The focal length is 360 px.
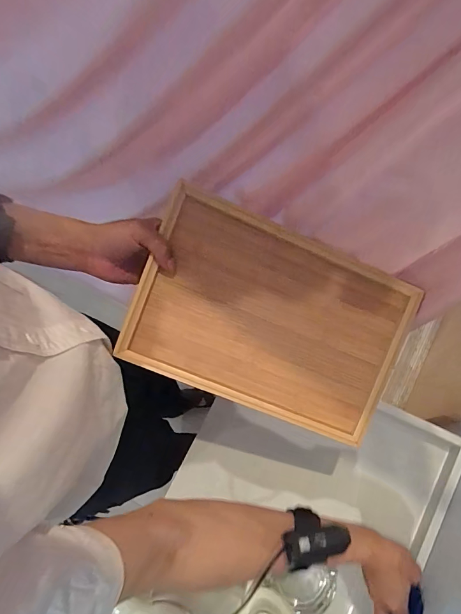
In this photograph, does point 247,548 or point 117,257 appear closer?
point 247,548

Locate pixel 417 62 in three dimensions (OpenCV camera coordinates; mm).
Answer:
(130, -158, 261)

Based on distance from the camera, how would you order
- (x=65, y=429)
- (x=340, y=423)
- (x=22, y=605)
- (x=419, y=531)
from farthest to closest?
(x=419, y=531) > (x=340, y=423) > (x=65, y=429) > (x=22, y=605)

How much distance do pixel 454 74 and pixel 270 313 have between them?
291 millimetres

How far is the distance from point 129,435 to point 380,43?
1.819 ft

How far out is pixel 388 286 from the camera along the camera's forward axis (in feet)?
1.51

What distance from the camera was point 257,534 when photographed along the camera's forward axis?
1.167 ft

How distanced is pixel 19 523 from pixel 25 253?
1.068 ft

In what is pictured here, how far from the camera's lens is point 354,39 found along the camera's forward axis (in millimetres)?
283

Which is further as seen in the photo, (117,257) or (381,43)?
(117,257)

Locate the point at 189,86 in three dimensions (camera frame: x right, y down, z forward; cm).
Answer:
(-3.9, -25.4, 51.3)

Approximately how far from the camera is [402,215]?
0.36 metres

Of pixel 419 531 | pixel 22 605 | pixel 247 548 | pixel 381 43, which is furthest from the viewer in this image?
pixel 419 531

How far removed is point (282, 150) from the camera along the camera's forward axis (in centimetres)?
40.3

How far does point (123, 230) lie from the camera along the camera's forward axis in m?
0.45

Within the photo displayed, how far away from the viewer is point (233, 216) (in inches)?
18.76

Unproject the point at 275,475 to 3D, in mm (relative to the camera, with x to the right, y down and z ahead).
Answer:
(85, 303, 589)

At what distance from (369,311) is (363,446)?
0.26 m

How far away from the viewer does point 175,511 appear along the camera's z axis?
1.139ft

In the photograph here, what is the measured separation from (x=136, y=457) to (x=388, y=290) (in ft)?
1.49

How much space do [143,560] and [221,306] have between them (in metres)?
0.29

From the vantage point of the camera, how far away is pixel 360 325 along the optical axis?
18.30 inches

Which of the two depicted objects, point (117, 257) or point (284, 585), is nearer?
point (117, 257)
